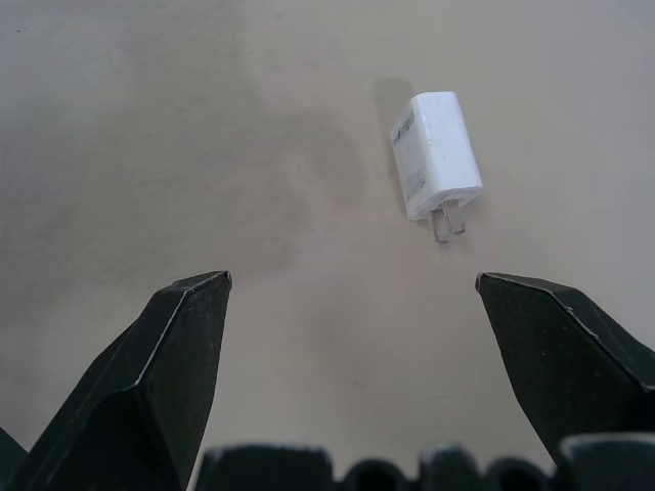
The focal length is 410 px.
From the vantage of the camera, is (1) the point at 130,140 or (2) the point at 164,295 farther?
(1) the point at 130,140

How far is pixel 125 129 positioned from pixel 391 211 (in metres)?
0.128

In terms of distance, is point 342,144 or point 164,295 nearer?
point 164,295

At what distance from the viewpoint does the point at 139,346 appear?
0.064 metres

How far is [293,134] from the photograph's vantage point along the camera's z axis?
0.646 ft

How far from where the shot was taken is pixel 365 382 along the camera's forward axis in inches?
6.08

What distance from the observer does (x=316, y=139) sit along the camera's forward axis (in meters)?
0.199

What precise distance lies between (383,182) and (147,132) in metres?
0.112

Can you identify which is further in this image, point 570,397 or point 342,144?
point 342,144

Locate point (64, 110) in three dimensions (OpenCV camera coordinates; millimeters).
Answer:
(-115, -59, 179)

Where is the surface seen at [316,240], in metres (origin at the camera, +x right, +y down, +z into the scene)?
(-0.003, -0.002, 0.186)

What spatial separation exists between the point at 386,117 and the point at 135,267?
0.140 metres

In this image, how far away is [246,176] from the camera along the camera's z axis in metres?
0.187

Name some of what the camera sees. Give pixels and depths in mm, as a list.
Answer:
- white charger (437,154): 164 mm

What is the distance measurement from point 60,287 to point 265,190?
93mm

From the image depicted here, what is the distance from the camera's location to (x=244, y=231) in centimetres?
18.0

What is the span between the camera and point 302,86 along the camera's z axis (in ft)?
0.669

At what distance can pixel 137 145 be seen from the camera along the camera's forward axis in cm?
18.1
